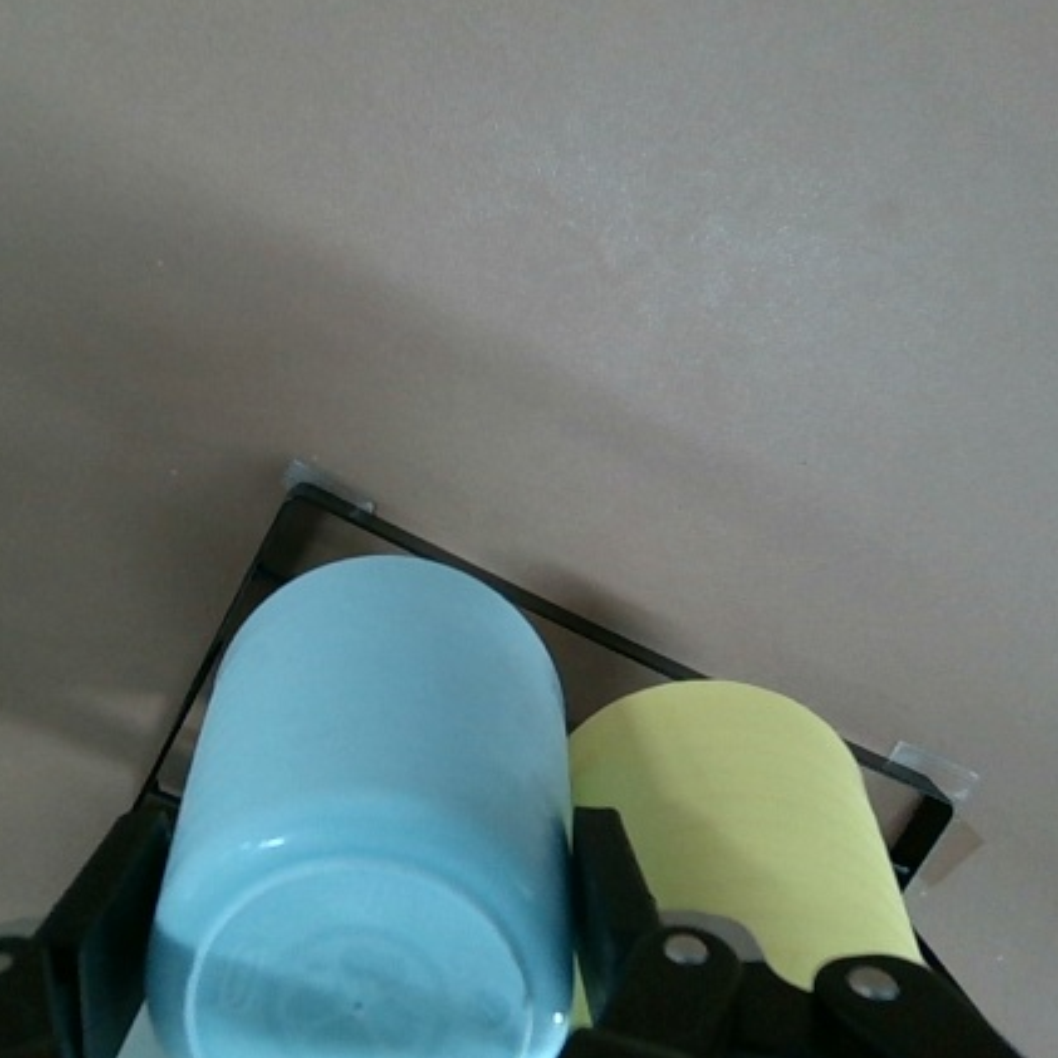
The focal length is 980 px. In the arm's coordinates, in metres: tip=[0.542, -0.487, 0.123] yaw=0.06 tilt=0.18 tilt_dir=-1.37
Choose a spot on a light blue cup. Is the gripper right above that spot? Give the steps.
Light blue cup: pixel (378, 853)
Where the gripper would land: (371, 851)
Offset right in the image ≈ 0.004 m
Offset up in the image ≈ 0.026 m
Image right, in the arm's axes = (cos(yaw), sin(yaw)) = (cos(0.06), sin(0.06)) = (0.998, 0.060)
Image up, in the arm's axes = (-sin(yaw), cos(yaw)) = (-0.060, 0.998)
Move = offset right × image right + offset up × image up = 0.004 × (0.998, 0.060) + 0.026 × (-0.060, 0.998) = (0.002, 0.026) m
New position = tip + move = (0.542, -0.487) + (0.002, 0.026) = (0.544, -0.461) m
Length of the move = √(0.002² + 0.026²) = 0.026 m
Lined up (within 0.02 m)? 0.026 ≥ 0.02, so no
